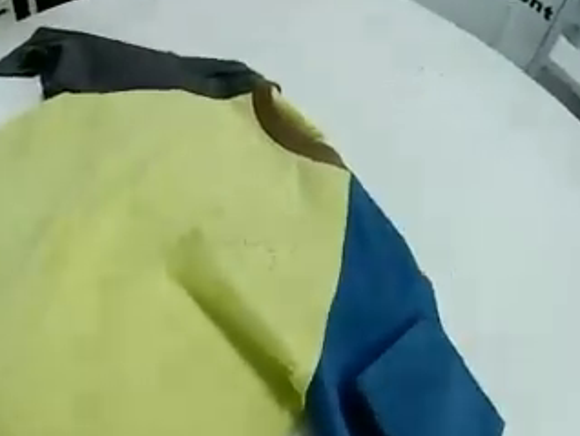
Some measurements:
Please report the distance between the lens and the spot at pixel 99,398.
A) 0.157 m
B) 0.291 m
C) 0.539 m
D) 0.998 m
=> A
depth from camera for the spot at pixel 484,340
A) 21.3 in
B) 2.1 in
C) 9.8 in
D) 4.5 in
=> C
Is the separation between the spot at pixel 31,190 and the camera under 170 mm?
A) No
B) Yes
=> A
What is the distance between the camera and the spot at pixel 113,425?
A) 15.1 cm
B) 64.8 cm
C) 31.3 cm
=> A
